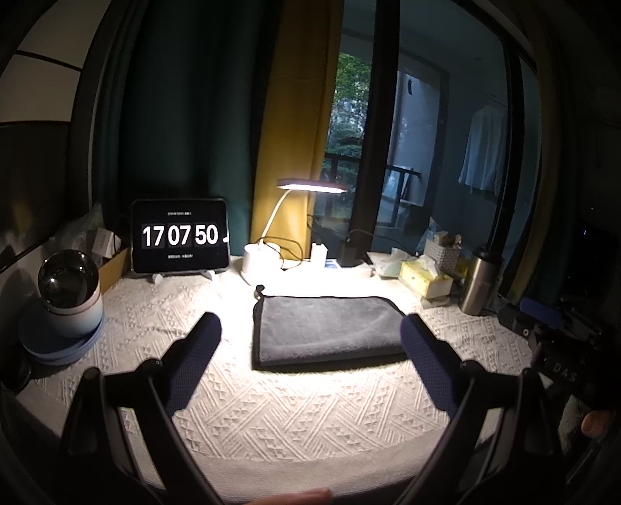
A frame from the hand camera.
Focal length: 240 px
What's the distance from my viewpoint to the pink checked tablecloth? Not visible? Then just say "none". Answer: none
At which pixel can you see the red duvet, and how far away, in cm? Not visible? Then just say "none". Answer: none
What's the depth to pixel (180, 138)? Answer: 48.1 centimeters, roughly.
How far back from the lens is pixel (276, 126)? Answer: Estimated at 49.6 centimeters.
Give the pixel coordinates of a lit desk lamp. Not visible? Then just say "none". Answer: (268, 256)
